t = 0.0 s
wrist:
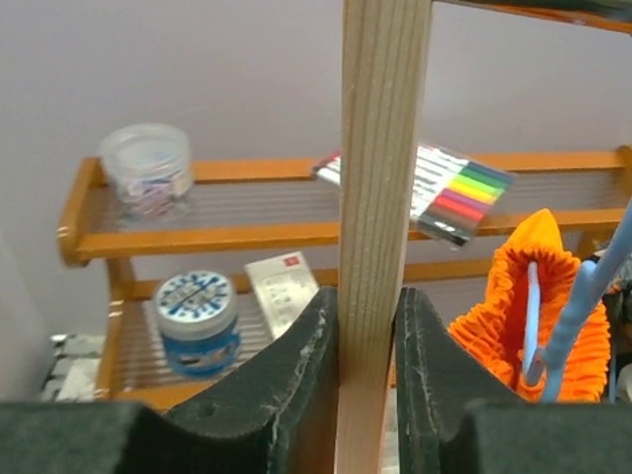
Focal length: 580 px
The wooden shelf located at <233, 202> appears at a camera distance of 47.8 centimetres.
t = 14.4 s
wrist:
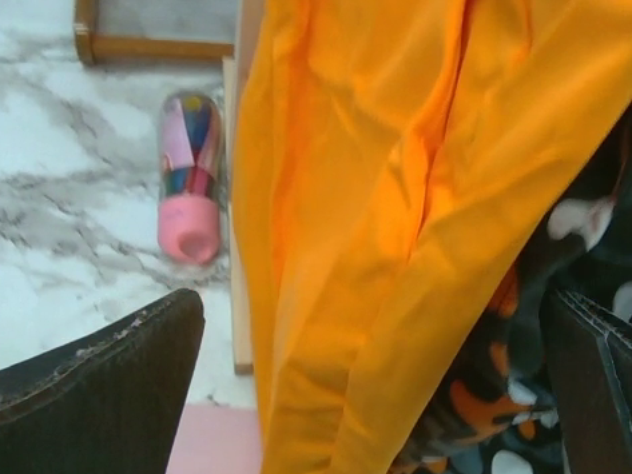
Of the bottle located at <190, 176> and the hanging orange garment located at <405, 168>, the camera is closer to the hanging orange garment.
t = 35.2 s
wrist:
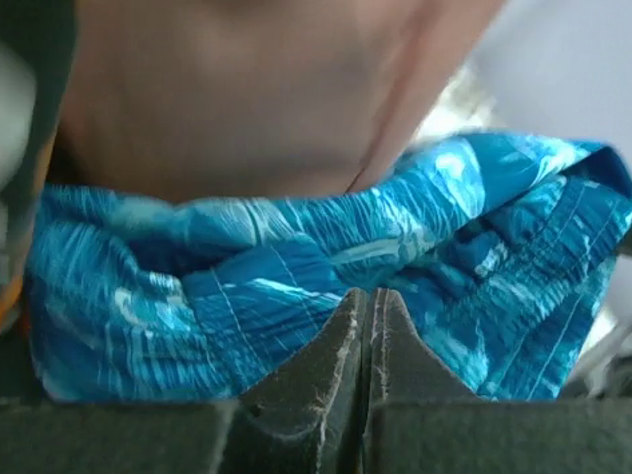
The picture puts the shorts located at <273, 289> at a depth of 19.7 centimetres.
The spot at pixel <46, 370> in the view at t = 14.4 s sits 9.7 centimetres from the camera.
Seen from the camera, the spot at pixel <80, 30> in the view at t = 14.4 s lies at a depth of 48.1 centimetres.
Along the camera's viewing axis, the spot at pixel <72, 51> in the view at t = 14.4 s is 51.7 centimetres out.
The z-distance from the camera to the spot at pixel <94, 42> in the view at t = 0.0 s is 50.7 centimetres.
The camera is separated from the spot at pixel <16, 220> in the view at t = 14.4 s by 43.7 centimetres.
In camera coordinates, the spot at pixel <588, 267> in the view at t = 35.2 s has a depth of 27.3 centimetres.
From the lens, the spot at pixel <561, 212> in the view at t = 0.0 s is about 46.5 centimetres away.
